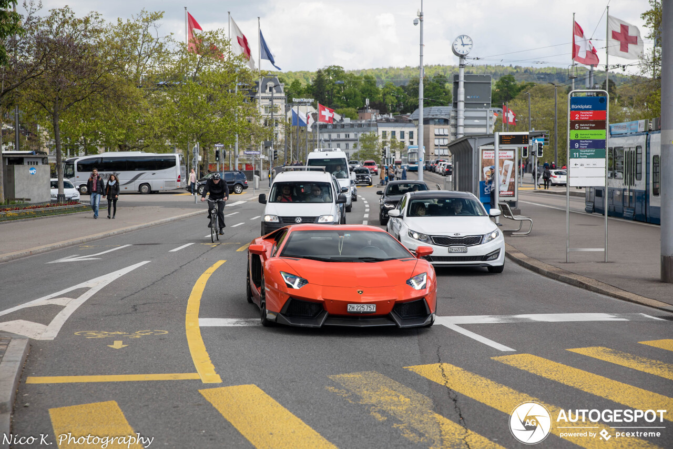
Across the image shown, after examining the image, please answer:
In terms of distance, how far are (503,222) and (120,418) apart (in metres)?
20.8

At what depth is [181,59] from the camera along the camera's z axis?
61.1 metres

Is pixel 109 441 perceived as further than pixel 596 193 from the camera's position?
No

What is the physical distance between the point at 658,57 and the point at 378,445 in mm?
40610

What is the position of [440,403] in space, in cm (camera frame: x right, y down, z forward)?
(74, 127, 502)

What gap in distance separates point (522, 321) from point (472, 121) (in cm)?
2443

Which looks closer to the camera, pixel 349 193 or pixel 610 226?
pixel 610 226

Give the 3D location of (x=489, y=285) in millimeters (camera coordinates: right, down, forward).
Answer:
(2493, 984, 11516)

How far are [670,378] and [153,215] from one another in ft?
89.3

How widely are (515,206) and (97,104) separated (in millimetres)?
21604

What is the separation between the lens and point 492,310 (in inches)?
358

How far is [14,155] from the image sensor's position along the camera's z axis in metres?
35.8

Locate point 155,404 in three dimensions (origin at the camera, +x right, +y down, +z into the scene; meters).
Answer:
(-1.28, 1.27, 4.99)

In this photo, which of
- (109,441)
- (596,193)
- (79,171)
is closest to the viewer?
(109,441)

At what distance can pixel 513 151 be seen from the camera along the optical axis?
87.0 feet

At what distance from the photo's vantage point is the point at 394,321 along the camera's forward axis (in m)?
7.39

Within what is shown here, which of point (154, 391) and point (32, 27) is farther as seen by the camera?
point (32, 27)

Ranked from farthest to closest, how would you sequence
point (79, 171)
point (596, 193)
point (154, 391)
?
point (79, 171)
point (596, 193)
point (154, 391)

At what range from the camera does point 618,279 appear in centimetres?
1146

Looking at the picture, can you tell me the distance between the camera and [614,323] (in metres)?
8.28

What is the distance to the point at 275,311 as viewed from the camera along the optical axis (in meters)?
7.53

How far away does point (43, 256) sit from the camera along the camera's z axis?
16172 mm

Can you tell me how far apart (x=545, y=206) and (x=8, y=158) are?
91.4 feet
